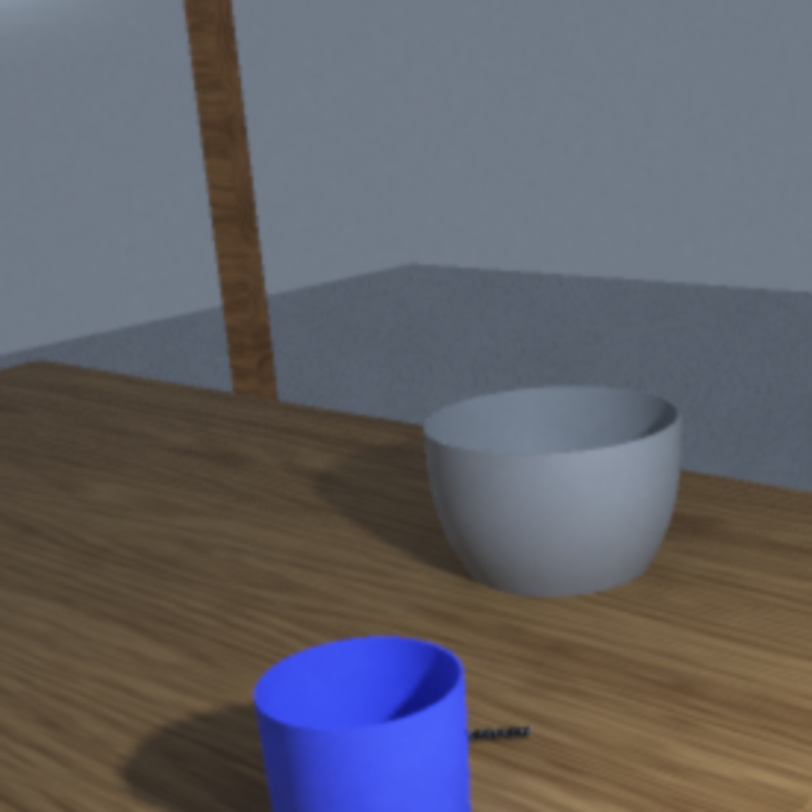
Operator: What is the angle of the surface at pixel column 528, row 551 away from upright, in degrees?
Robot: 16 degrees
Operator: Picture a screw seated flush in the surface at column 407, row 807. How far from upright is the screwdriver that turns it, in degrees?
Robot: 88 degrees
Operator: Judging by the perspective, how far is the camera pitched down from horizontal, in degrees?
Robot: 14 degrees
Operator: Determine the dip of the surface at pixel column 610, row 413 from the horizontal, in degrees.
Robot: 88 degrees
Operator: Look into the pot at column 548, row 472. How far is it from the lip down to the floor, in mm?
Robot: 98 millimetres
